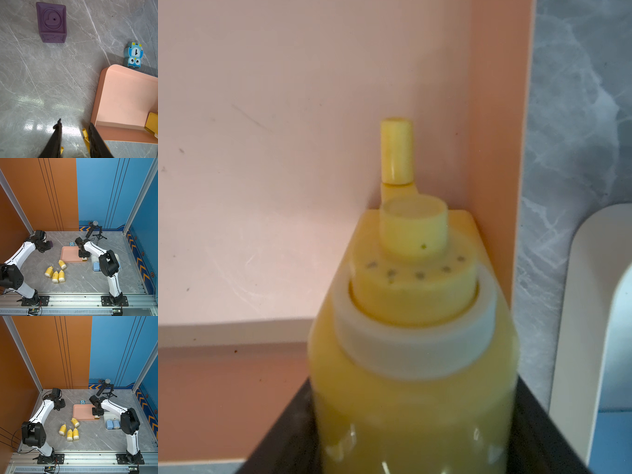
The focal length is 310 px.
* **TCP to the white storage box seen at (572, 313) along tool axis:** 0.040 meters
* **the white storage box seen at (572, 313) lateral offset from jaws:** 0.069 meters right
